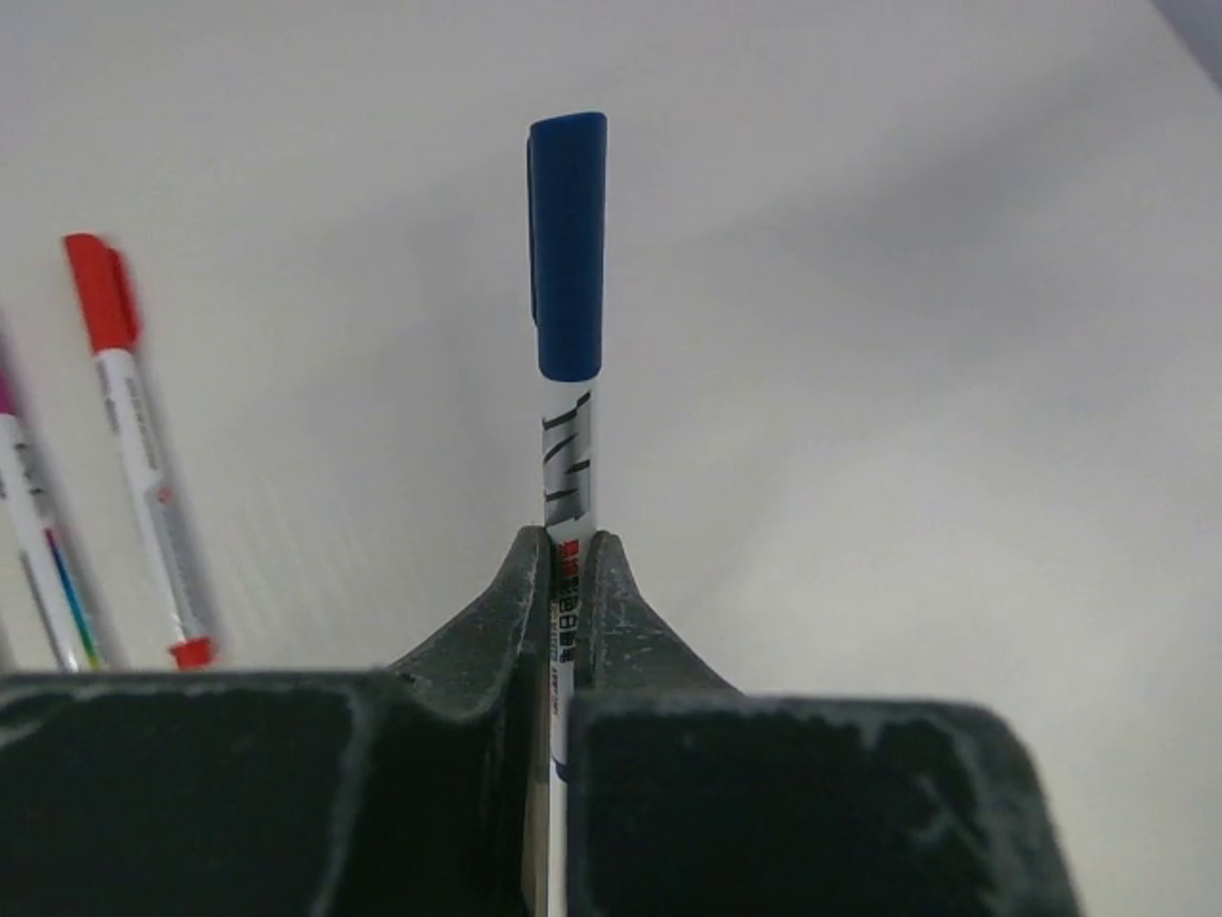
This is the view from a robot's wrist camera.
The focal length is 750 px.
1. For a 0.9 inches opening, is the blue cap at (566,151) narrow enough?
Yes
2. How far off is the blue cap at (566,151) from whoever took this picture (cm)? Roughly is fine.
Its depth is about 11 centimetres.
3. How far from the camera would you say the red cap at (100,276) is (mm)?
That's 231 millimetres.
